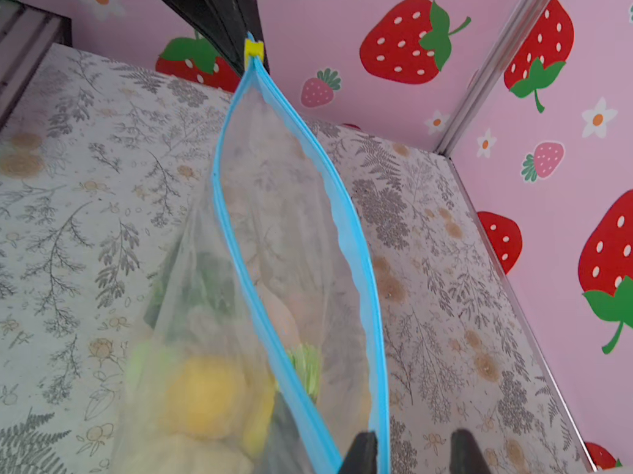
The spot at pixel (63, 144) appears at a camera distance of 23 inches.
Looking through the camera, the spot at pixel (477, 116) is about 34 inches away.
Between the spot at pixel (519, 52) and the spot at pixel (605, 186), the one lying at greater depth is the spot at pixel (519, 52).
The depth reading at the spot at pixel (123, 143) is 24 inches.
